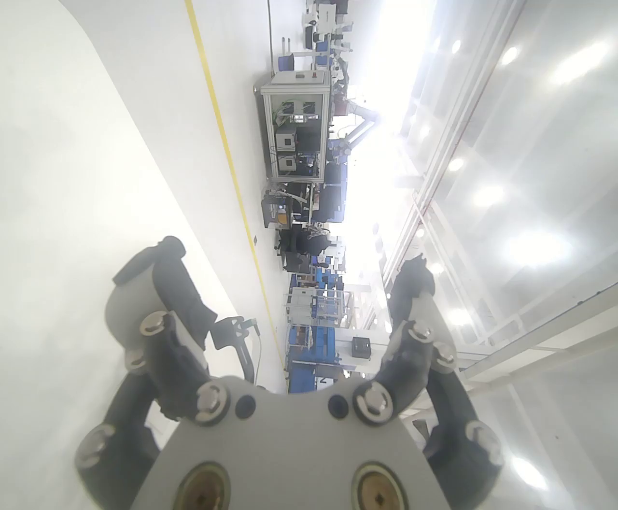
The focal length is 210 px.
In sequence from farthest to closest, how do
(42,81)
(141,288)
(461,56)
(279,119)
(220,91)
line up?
(461,56) > (279,119) > (220,91) > (42,81) > (141,288)

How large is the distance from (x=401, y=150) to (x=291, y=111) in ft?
15.760

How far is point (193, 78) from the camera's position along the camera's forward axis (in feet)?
4.673

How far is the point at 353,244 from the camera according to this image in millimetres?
6485

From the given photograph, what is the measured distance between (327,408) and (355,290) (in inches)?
268.42

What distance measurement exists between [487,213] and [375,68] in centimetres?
436.9

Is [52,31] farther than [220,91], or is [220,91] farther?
[220,91]

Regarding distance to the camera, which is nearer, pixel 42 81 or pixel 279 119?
pixel 42 81

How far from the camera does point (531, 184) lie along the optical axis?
3.310 meters

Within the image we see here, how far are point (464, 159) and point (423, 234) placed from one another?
193.1 centimetres

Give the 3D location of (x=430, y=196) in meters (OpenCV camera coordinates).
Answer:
(3.505, -1.495, 5.650)

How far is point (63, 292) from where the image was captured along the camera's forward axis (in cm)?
25.0

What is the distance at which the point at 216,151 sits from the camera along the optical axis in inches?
69.65

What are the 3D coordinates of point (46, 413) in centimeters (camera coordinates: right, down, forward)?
(-27.0, 17.2, 23.2)

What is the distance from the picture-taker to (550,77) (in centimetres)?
312.7

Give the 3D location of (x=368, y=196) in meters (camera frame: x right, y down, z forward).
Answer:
(2.027, -1.618, 6.105)

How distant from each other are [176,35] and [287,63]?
300.0 cm

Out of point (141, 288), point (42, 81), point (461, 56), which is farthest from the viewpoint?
point (461, 56)

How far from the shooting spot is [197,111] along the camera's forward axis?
1488 mm

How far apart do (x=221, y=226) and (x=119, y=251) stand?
69.23 inches

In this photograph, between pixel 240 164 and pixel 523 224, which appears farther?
pixel 523 224

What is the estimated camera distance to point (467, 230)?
15.244 ft

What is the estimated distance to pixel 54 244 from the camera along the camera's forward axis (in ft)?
0.794
